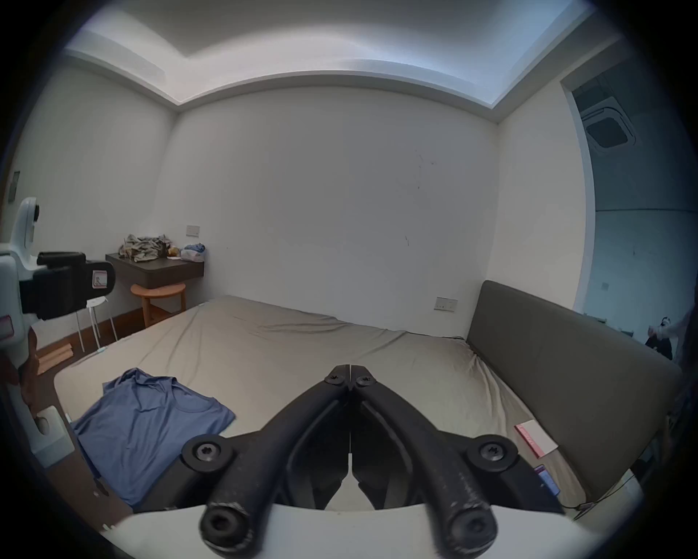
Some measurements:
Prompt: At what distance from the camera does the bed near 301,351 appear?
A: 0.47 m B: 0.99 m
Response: B

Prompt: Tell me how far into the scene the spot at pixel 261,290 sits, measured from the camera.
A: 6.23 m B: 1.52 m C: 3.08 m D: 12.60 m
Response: B

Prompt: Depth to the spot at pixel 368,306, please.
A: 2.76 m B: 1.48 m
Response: B

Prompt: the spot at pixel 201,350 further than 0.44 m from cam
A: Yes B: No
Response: A

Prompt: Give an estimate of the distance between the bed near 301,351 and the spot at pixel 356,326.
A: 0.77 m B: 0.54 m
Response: B

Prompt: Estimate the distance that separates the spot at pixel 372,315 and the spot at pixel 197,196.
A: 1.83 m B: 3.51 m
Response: A

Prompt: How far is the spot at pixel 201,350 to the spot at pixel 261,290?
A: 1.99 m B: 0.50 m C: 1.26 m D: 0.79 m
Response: D

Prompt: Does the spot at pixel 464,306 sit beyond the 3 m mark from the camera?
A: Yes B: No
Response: B

